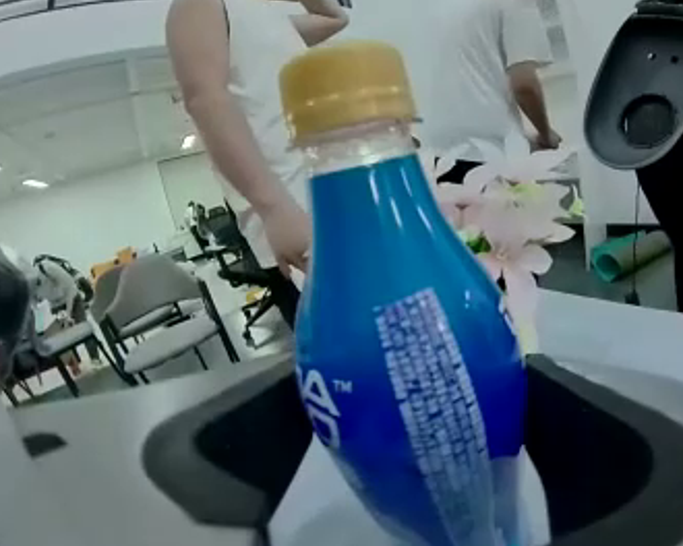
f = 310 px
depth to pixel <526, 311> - 19.0 cm.
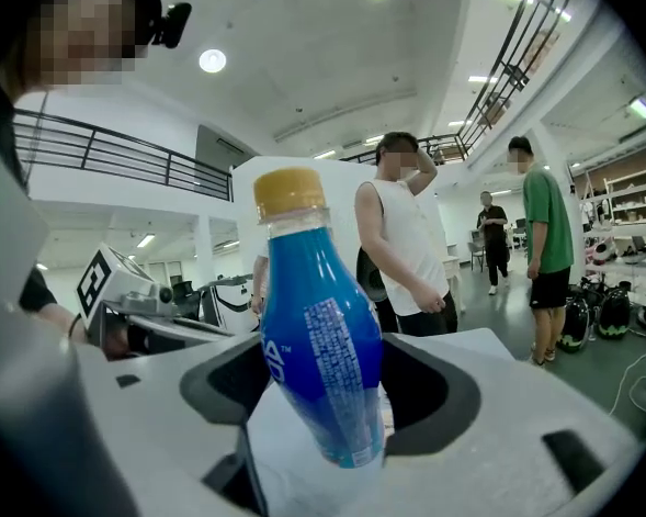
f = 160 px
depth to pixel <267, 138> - 521.5 cm.
